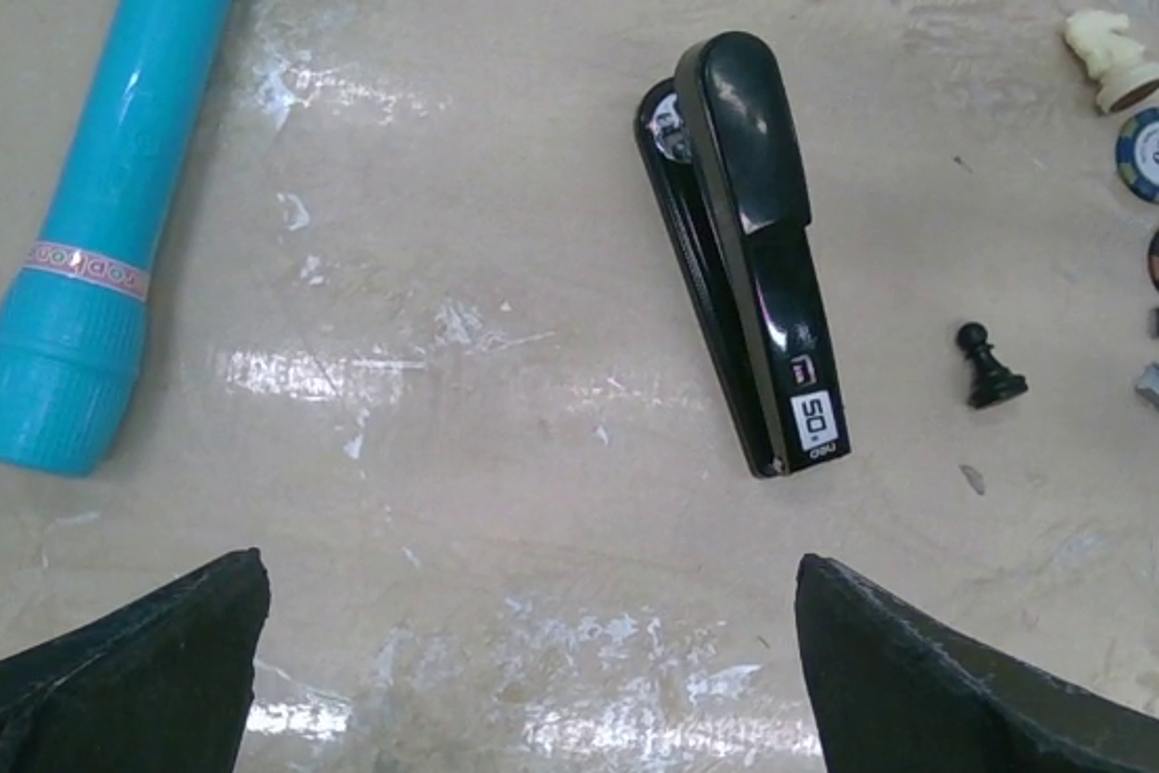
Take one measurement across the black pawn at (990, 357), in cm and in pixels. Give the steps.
Real size ~ 3.1 cm
Endpoints: (984, 327), (1000, 405)
Apparent size = sqrt((1000 - 984)**2 + (405 - 327)**2) = 80 px
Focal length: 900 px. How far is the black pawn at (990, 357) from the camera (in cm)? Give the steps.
Distance = focal length * real size / apparent size = 900 * 3.1 / 80 = 34.9 cm
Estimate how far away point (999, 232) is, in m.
0.354
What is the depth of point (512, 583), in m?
0.328
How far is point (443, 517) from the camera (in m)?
0.326
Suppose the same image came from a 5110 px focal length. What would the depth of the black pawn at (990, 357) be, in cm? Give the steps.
Distance = focal length * real size / apparent size = 5110 * 3.1 / 80 = 198.0 cm
